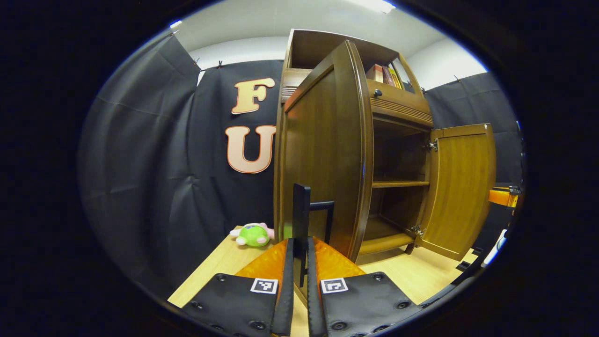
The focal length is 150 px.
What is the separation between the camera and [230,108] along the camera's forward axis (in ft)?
2.882

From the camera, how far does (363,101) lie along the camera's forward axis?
0.372ft

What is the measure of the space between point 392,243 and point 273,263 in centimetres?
59.9

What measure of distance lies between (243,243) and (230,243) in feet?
0.313

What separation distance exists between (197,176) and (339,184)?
0.932 meters

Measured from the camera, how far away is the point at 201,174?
81.3cm

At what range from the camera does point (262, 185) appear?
94.5 cm

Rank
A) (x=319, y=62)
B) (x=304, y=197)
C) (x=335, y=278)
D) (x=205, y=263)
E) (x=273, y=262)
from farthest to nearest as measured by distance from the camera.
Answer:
(x=319, y=62)
(x=205, y=263)
(x=304, y=197)
(x=273, y=262)
(x=335, y=278)

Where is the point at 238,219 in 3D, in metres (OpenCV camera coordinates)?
(-0.442, 0.409, 0.979)

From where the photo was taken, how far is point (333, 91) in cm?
15.0

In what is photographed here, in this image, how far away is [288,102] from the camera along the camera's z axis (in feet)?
1.089

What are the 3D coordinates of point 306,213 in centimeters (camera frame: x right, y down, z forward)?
(0.6, 4.0, 11.8)

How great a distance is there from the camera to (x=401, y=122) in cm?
38.9

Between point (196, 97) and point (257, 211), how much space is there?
1.040m

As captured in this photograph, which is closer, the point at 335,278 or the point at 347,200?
the point at 335,278

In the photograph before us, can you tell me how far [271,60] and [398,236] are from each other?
1.603m

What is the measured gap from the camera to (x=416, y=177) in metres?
0.491

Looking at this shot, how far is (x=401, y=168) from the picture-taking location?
1.980 ft

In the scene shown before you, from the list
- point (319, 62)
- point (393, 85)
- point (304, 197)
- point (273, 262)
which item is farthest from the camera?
point (319, 62)

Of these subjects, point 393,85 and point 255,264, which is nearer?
point 255,264

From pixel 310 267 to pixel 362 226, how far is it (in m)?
0.069

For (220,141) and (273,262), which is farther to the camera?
(220,141)

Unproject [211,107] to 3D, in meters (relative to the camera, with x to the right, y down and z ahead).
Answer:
(-0.629, -0.514, 0.852)
